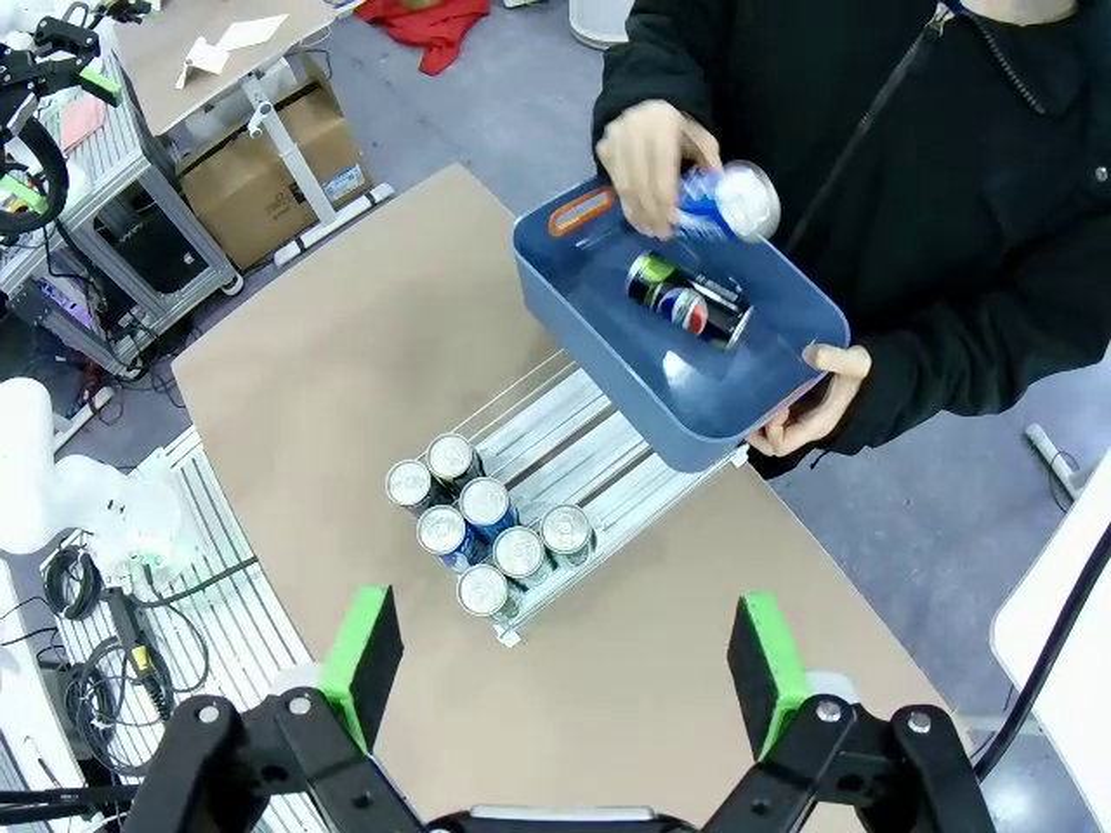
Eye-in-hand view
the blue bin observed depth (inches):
23.2
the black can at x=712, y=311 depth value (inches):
22.4
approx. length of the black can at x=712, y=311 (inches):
4.9
